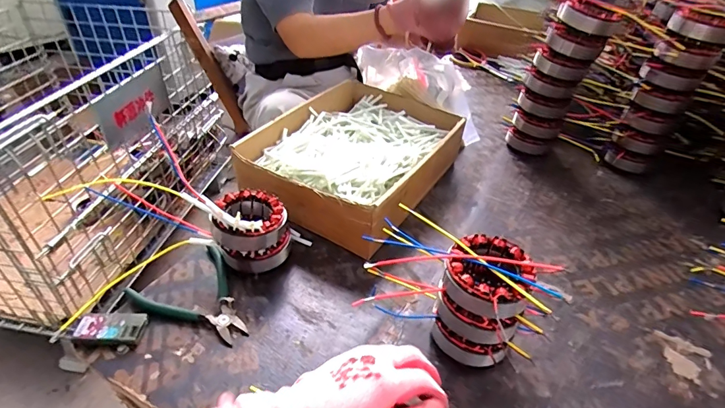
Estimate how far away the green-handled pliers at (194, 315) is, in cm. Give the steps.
Opposite edges: (124, 290), (248, 334)
Actual size parallel to the image plane ≈ 15.2 cm
Apparent size = sqrt((248 - 124)^2 + (334 - 290)^2) = 132 px
Focal length ≈ 420 px
Distance = focal length * actual size / apparent size = 420 * 15.2 / 132 = 48.4 cm
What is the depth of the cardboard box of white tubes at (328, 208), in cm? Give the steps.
Opposite edges: (238, 140), (402, 223)
Actual size parallel to the image plane ≈ 29.4 cm
Apparent size = sqrt((402 - 238)^2 + (223 - 140)^2) = 184 px
Distance = focal length * actual size / apparent size = 420 * 29.4 / 184 = 67.1 cm
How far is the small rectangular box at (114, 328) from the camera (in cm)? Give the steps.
Opposite edges: (74, 328), (144, 328)
Actual size parallel to the image plane ≈ 7.6 cm
Apparent size = 144 - 74 = 70 px
Distance = focal length * actual size / apparent size = 420 * 7.6 / 70 = 45.6 cm
